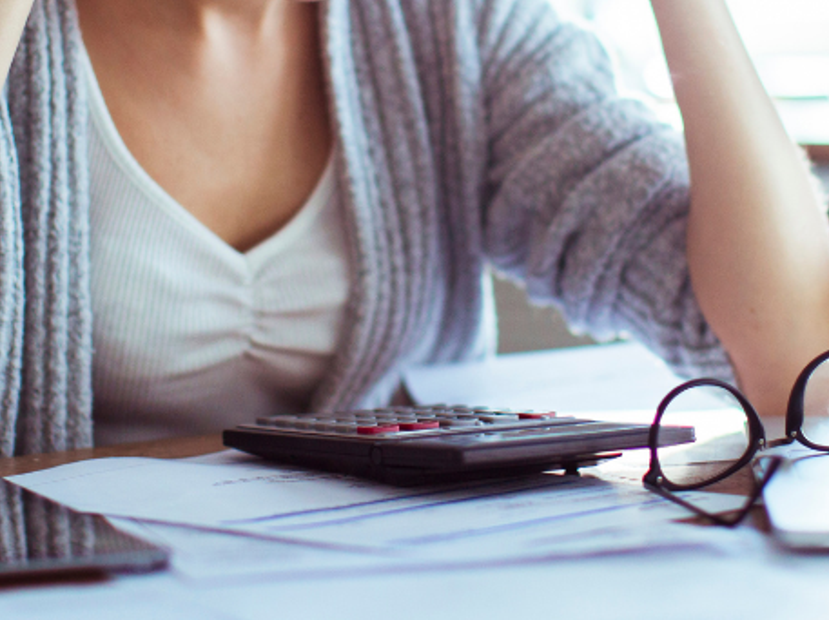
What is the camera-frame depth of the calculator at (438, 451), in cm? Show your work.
Edge pixels: (225, 445), (648, 445)
Physical size across the view ≈ 19.9 cm
Apparent size = 648 − 225 = 423 px
Focal length ≈ 1750 px
Distance from the camera = focal length × physical size / apparent size = 1750 × 19.9 / 423 = 82.3 cm
